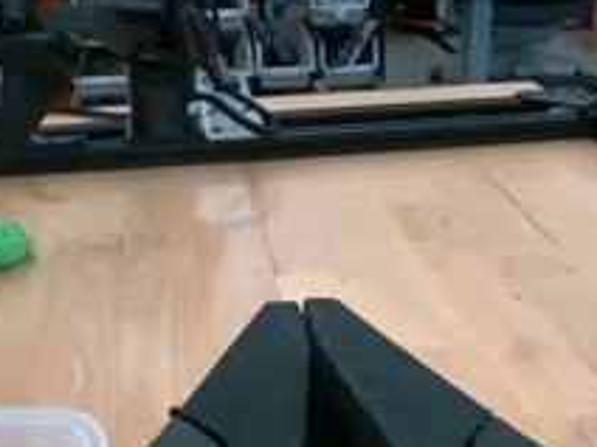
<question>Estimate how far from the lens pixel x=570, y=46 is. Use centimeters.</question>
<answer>About 357.9 centimeters.</answer>
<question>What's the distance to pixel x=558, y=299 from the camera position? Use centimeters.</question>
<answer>Depth: 51.7 centimeters.</answer>
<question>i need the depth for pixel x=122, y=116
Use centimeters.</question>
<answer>I'd estimate 74.4 centimeters.</answer>
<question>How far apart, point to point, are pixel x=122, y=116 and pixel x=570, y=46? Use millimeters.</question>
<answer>Roughly 3127 millimeters in a straight line.</answer>
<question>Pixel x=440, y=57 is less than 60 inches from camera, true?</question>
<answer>no</answer>
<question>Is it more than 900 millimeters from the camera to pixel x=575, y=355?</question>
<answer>no</answer>
